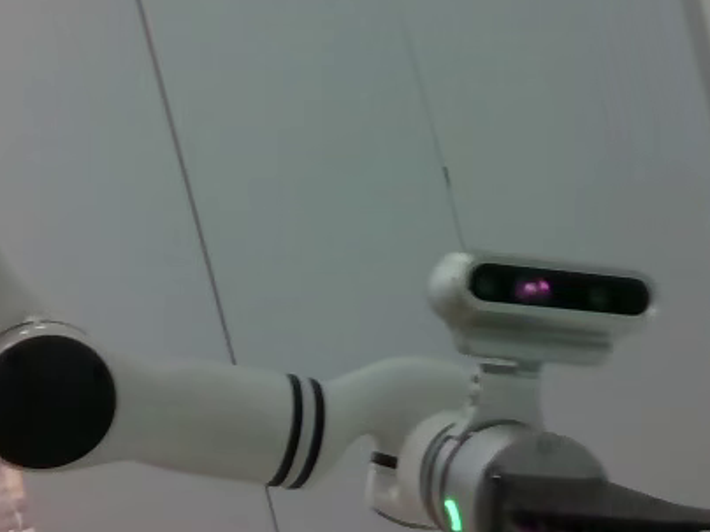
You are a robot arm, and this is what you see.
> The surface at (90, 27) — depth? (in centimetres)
Approximately 137.7 centimetres
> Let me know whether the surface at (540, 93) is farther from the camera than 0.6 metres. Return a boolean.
True
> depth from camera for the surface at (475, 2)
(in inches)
Approximately 50.9 inches
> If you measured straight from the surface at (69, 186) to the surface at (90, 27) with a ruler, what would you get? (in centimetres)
Approximately 21.1 centimetres
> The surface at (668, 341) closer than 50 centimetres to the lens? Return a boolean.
False
